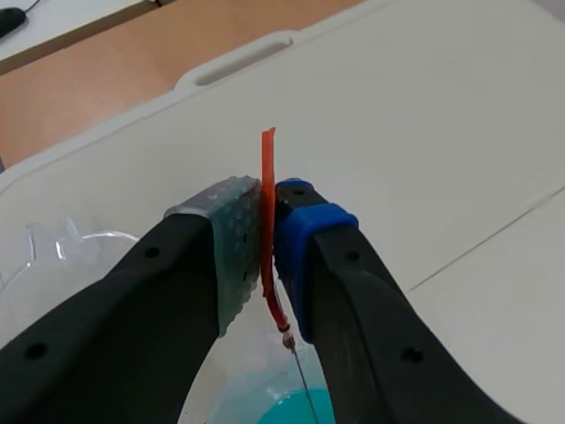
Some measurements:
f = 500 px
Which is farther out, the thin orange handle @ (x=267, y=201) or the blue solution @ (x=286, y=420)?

the blue solution

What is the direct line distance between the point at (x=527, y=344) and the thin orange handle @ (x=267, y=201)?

approx. 0.250 m

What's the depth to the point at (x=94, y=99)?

approx. 0.771 m

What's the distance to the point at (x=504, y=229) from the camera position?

approx. 0.342 m

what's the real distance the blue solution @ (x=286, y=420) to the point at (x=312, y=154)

approx. 0.204 m

